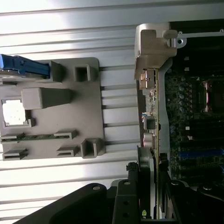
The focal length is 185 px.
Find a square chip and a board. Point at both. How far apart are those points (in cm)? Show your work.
Square chip: at (14, 113), depth ≈ 36.8 cm
Board: at (212, 140), depth ≈ 38.4 cm
Difference across the image ≈ 40.9 cm
Depth difference = 38.4 − 36.8 = 1.6 cm
Distance = √(difference across the image² + depth difference²) = √(40.9² + 1.6²) = 40.9 cm
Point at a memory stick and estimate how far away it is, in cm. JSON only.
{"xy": [32, 137], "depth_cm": 37.8}
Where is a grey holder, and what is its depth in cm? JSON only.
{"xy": [88, 102], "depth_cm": 38.5}
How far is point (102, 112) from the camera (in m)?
0.391
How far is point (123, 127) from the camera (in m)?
0.396
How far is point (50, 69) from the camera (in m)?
0.336
